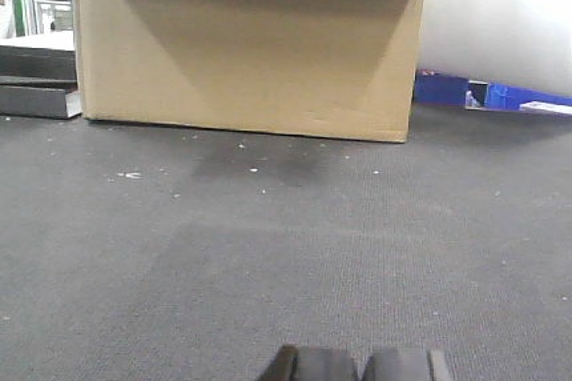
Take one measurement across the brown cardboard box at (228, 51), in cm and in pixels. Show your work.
Physical span ≈ 44.5 cm
Edges: (79, 51), (417, 51)
Apparent span = 417 - 79 = 338 px
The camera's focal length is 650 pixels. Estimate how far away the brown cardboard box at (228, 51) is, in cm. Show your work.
Depth = focal length * physical span / apparent span = 650 * 44.5 / 338 = 85.6 cm
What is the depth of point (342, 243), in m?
0.572
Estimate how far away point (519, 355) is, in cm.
41.7
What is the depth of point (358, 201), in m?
0.686
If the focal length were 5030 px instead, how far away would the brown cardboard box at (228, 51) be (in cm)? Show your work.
Depth = focal length * physical span / apparent span = 5030 * 44.5 / 338 = 662.2 cm
